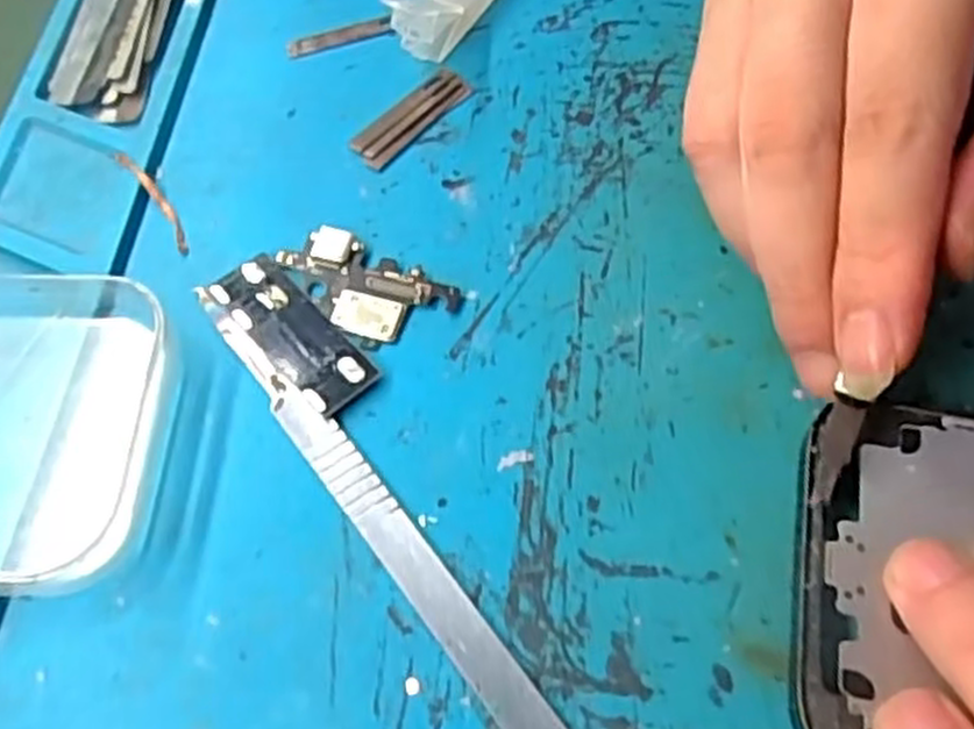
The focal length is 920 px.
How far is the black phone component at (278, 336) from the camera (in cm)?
20.1
